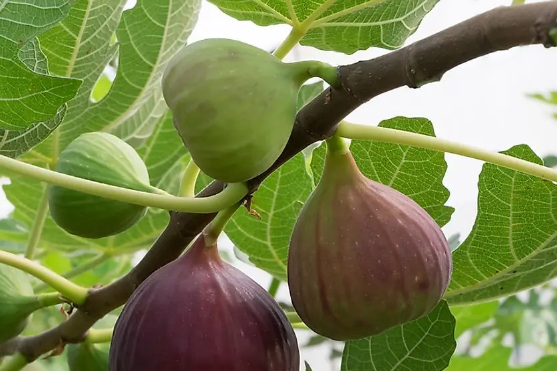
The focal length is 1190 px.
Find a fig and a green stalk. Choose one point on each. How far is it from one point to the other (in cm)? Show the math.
Fig: pixel (203, 346), depth ≈ 33.3 cm
Green stalk: pixel (103, 188), depth ≈ 33.9 cm
Gap across the image ≈ 5.3 cm
Depth gap = 33.9 - 33.3 = 0.6 cm
Straight-line distance = √(gap across the image² + depth gap²) = √(5.3² + 0.6²) = 5.3 cm
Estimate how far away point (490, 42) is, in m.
0.288
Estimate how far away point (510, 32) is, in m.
0.284
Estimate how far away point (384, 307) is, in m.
0.325
